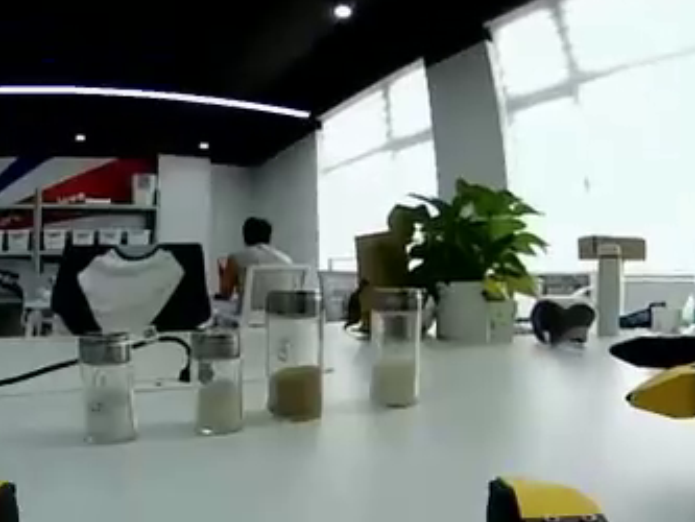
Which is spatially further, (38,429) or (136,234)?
(136,234)

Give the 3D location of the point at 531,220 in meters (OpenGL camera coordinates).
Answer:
(1.156, 0.264, -2.570)

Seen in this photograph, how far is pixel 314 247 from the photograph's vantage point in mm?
4598

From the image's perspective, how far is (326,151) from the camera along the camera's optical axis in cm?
451.4

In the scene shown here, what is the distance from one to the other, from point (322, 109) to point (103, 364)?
4.427 m

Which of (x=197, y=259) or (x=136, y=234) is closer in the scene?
(x=197, y=259)

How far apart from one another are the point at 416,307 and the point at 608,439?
23.6cm

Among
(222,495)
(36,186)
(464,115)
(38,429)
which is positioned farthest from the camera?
(36,186)

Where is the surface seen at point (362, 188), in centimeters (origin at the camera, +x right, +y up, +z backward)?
(14.4, 65.7, -399.9)

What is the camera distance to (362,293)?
1125 mm

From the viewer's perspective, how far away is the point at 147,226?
4755 mm

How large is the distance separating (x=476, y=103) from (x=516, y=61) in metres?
0.430

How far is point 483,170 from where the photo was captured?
2.828 metres

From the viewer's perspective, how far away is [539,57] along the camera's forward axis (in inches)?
95.90

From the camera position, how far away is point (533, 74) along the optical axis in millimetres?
2498

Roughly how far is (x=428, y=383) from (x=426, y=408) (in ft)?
0.389

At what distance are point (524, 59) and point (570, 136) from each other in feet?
2.067

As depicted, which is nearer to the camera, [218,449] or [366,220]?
[218,449]

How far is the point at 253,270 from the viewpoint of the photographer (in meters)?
2.576

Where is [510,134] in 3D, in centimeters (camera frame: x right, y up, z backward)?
(109.5, 82.6, -267.6)

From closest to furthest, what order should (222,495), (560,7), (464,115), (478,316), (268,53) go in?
(222,495) → (478,316) → (560,7) → (464,115) → (268,53)

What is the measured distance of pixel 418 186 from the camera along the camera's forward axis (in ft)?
11.200

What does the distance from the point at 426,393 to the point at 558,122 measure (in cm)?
245.2
